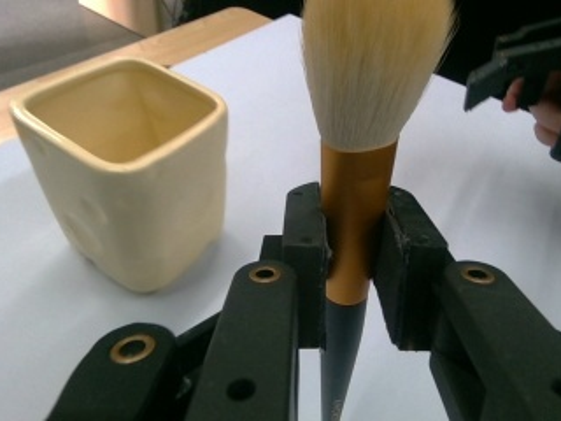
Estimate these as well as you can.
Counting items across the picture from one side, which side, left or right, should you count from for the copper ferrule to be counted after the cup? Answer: Left.
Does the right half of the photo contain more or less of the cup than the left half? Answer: Less.
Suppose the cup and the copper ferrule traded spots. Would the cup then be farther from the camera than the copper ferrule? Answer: No.
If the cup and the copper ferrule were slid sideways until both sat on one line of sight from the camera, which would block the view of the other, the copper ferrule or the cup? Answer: The copper ferrule.
